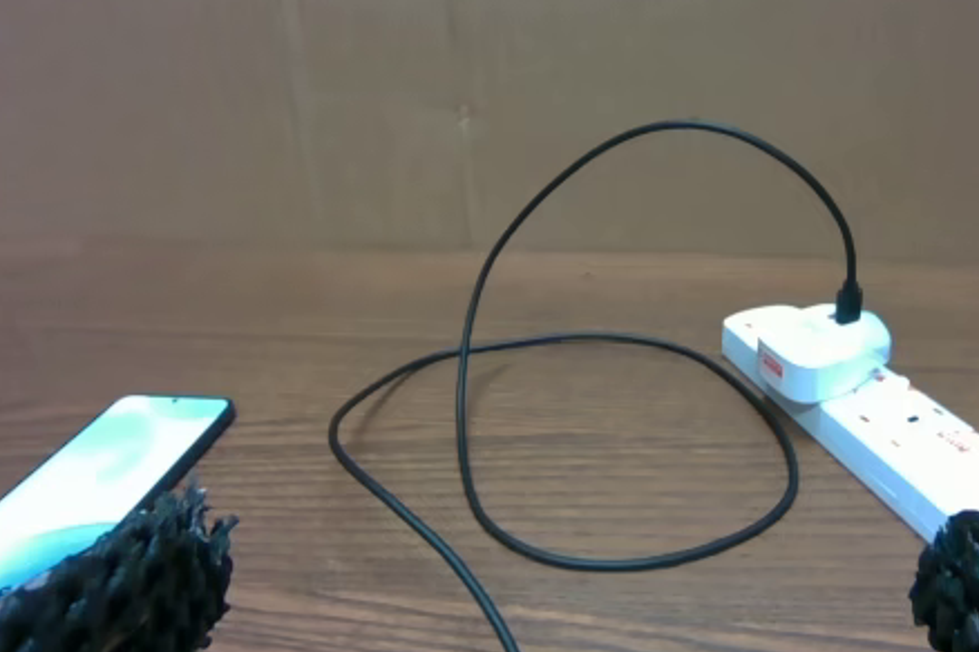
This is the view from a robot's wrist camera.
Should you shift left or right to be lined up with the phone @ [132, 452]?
left

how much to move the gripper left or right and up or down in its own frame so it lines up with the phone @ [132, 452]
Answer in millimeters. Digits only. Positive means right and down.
-248, 174

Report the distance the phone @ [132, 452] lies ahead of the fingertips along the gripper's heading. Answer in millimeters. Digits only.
241

